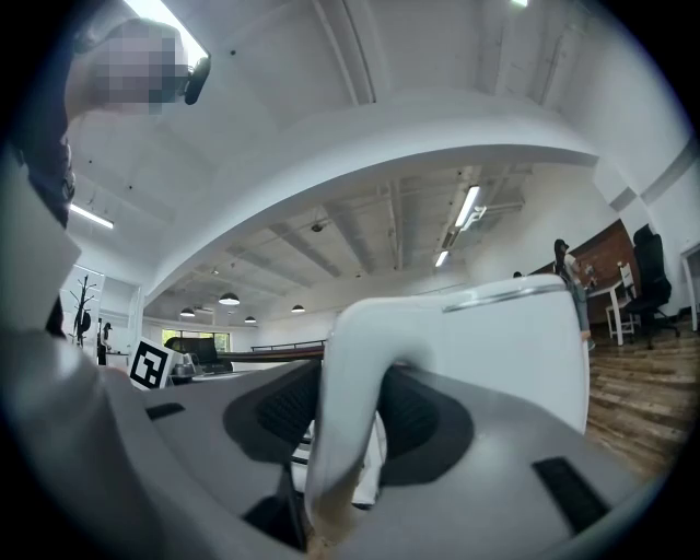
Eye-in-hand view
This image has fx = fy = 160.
Prompt: farther from camera: the point at (282, 342) or the point at (428, 210)?
(A) the point at (282, 342) (B) the point at (428, 210)
Response: A

Prompt: The point at (428, 210) from the point at (305, 194), distance?
(A) 3.56 metres (B) 8.85 metres (C) 5.61 metres
Response: A

Prompt: Compute the norm of the vector from the point at (282, 342) to the point at (407, 293).
(A) 11.11 metres (B) 5.97 metres
Response: B

